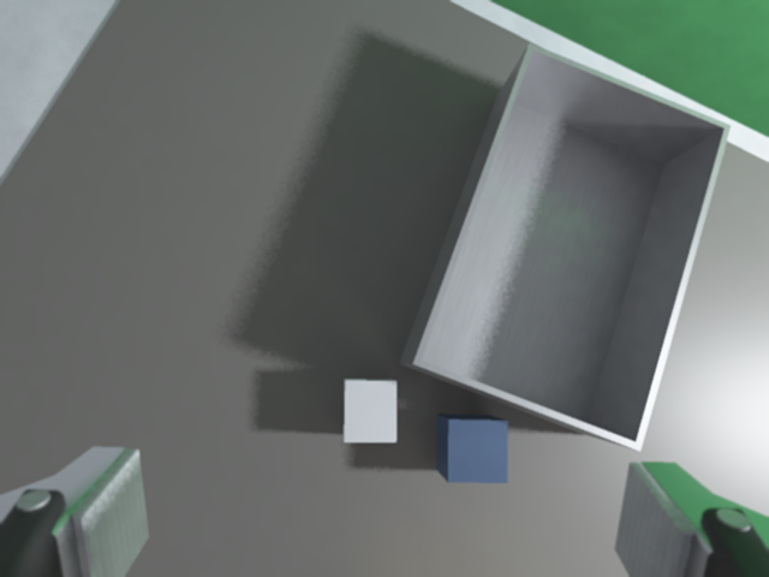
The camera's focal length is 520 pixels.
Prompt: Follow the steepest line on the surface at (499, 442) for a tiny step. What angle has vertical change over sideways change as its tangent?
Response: 0°.

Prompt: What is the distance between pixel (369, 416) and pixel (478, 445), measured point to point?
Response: 0.053m.

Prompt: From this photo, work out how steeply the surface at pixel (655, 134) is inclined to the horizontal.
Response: 90°.

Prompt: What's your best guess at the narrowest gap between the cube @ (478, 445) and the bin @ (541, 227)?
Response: 0.008m.

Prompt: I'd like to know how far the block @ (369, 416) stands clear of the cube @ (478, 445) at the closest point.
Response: 0.024m.

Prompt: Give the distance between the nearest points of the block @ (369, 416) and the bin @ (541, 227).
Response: 0.009m.

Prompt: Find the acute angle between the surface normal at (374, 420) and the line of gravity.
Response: 0°.

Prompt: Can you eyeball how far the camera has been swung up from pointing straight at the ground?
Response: 10°.

